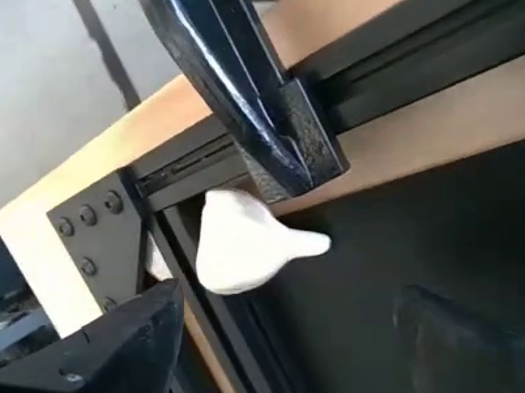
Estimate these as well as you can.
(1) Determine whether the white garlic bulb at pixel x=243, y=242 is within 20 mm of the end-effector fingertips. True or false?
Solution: False
